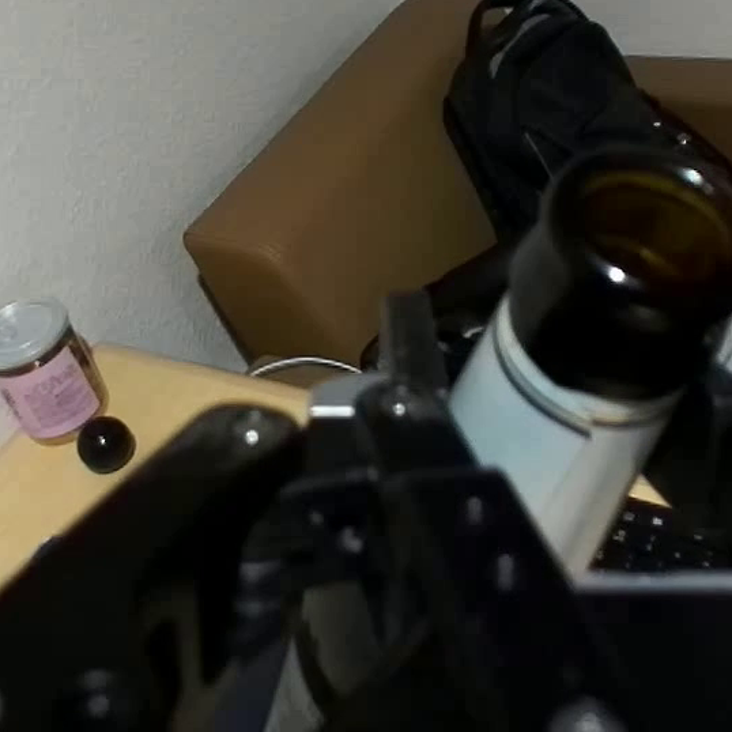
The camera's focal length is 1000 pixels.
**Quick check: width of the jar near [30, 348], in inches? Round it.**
Best guess: 3 in.

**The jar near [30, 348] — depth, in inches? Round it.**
The depth is 34 in.

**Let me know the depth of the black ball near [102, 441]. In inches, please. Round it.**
I'd say 35 in.

